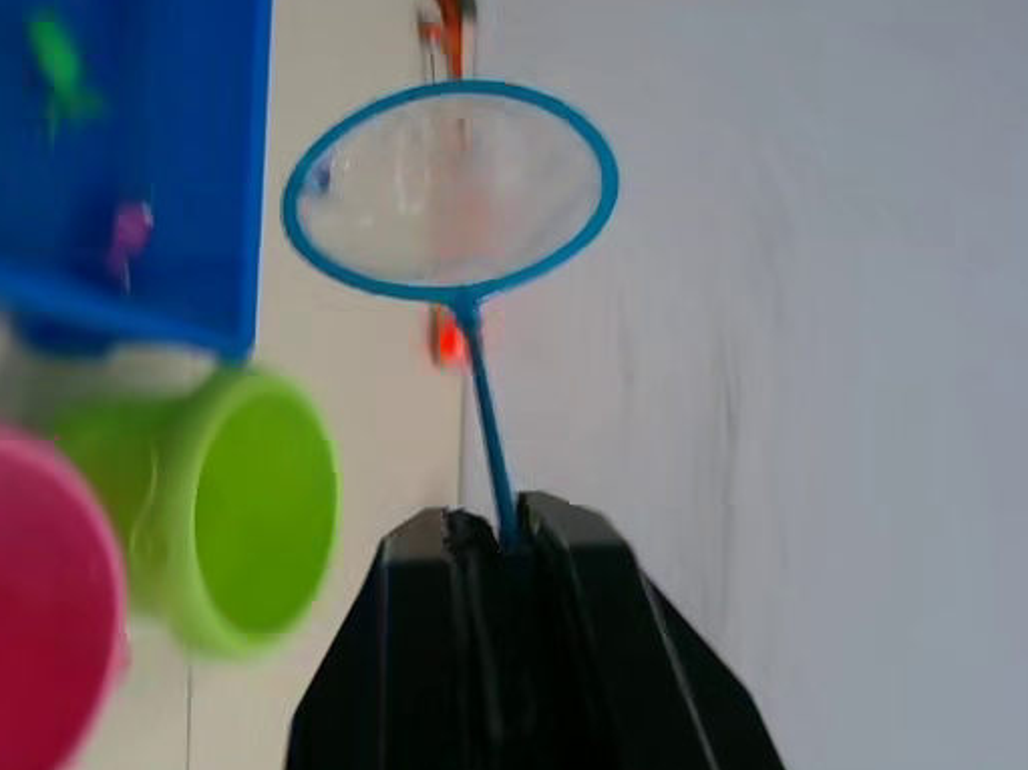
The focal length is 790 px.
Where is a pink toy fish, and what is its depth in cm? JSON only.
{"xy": [133, 220], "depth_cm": 32.4}
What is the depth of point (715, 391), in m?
0.707
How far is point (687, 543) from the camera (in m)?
0.717
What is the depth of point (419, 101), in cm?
19.6
